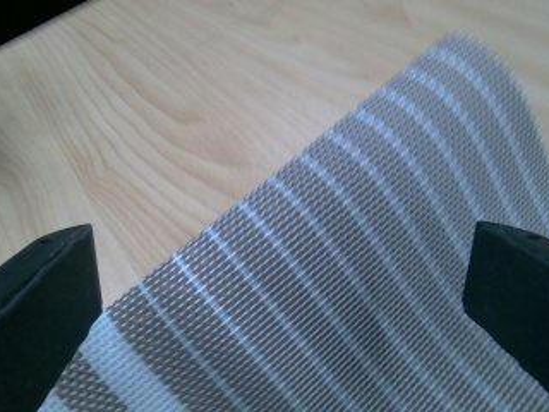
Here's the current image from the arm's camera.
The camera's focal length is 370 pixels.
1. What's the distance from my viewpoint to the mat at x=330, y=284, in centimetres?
12.5 centimetres
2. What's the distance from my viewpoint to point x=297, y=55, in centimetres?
26.4 centimetres
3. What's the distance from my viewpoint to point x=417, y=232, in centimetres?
13.6 centimetres
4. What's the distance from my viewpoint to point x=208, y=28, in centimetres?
29.9 centimetres
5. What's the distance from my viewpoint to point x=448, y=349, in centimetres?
14.4 centimetres
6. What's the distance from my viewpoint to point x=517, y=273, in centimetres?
7.9 centimetres
